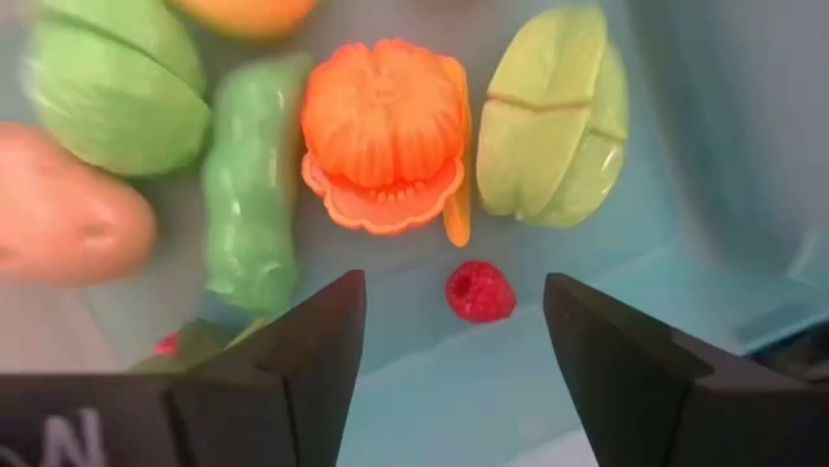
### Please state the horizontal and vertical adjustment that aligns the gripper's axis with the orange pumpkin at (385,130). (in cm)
left by 1.9 cm, up by 4.0 cm

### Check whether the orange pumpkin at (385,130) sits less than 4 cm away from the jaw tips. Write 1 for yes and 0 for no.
0

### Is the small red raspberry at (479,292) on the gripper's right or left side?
right

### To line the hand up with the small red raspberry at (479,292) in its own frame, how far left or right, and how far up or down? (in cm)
right by 1.4 cm, down by 2.1 cm

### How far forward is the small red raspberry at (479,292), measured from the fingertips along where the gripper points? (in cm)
around 4.2 cm

